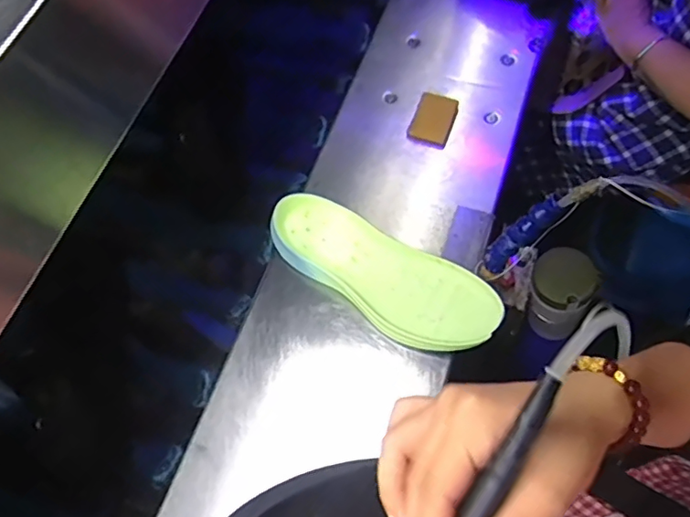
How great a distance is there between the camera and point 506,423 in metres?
0.24

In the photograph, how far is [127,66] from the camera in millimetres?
761

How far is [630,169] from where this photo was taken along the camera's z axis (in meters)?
0.88

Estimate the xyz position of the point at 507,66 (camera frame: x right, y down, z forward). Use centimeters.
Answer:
(23.4, -27.7, 80.4)

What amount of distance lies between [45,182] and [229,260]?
239mm

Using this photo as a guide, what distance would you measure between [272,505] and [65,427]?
1.339ft

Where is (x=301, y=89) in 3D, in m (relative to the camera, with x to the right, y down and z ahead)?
(-0.065, -0.257, 0.875)

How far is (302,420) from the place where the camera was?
2.016 ft

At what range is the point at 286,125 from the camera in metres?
0.85

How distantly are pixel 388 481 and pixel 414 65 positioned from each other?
0.66 m

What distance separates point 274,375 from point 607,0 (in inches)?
27.41

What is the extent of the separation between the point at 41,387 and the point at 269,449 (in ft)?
0.75

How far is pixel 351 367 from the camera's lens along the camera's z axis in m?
0.62

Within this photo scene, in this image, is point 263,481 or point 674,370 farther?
point 263,481

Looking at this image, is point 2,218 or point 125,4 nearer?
point 2,218

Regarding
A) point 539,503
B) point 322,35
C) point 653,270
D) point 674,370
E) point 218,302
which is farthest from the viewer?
point 653,270

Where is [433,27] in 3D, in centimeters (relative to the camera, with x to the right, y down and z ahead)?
(13.2, -34.1, 83.6)

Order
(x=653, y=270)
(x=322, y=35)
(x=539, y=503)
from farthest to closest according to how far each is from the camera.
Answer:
(x=653, y=270) → (x=322, y=35) → (x=539, y=503)

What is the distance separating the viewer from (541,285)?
0.66 meters

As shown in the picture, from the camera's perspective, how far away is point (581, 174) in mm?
995

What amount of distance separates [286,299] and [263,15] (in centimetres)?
52.6

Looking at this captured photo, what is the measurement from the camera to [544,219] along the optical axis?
1.768 feet

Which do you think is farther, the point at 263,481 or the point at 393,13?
the point at 393,13
